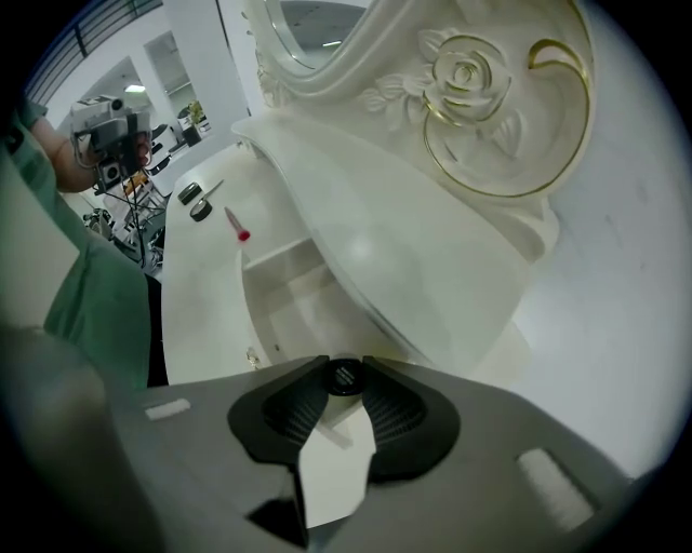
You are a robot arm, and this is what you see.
Q: Tell which is farther away: the thin pink-tipped pencil at <237, 224> or the surface at <335, 138>.
A: It's the thin pink-tipped pencil at <237, 224>.
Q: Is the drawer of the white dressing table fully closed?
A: No, it is open.
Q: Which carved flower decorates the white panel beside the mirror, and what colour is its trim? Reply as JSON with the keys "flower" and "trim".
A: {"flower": "rose", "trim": "gold"}
Q: Report the depth value at the point at <346, 377>. A rough figure will do.
A: It's roughly 0.10 m from the lens.
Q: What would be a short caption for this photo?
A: Gripper above an ornate white dressing table
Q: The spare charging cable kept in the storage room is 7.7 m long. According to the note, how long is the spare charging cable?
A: The spare charging cable is 7.7 m long.
